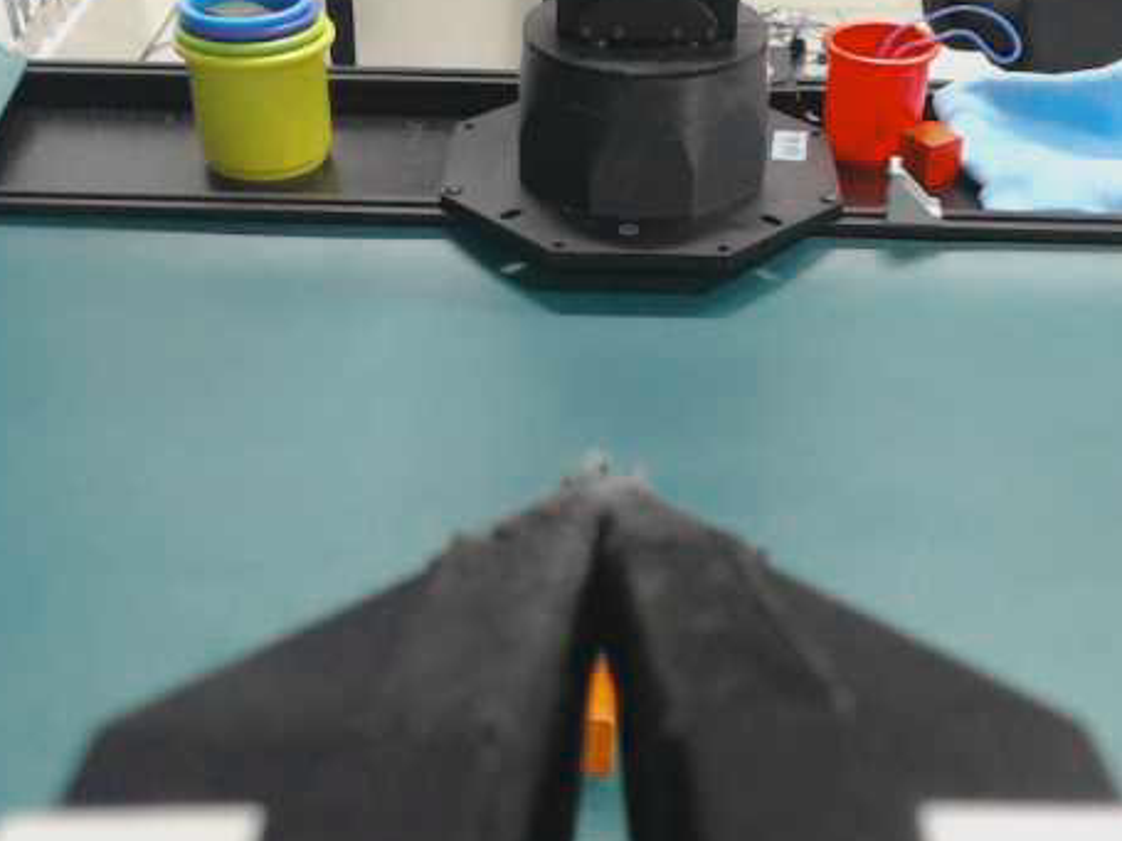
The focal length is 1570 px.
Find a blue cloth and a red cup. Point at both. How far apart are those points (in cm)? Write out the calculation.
Blue cloth: pixel (1105, 131), depth ≈ 91.1 cm
Red cup: pixel (876, 87), depth ≈ 87.4 cm
Offset in the image plane ≈ 14.2 cm
Depth offset = 91.1 - 87.4 = 3.7 cm
Total distance = √(offset in the image plane² + depth offset²) = √(14.2² + 3.7²) = 14.7 cm
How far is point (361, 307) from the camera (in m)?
0.750
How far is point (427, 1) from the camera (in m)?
1.687
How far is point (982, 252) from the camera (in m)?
0.806
